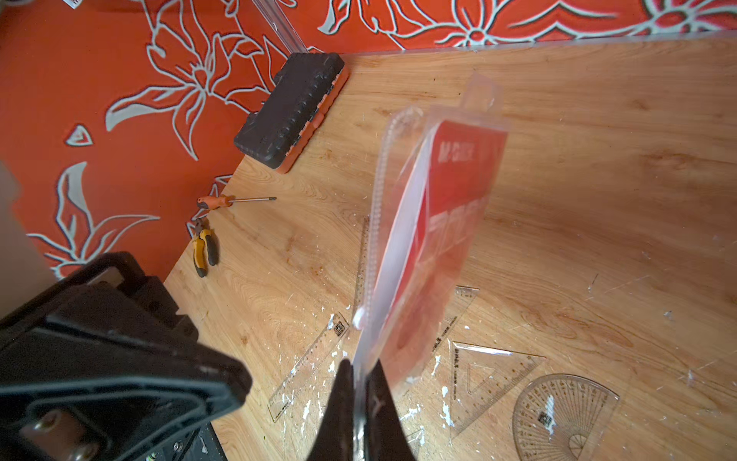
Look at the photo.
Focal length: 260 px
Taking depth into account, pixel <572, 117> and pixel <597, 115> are 0.02m apart.
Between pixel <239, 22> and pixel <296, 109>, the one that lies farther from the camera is pixel <239, 22>.
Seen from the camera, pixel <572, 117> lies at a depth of 0.32m.
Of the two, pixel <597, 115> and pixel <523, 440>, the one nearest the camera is pixel <523, 440>.
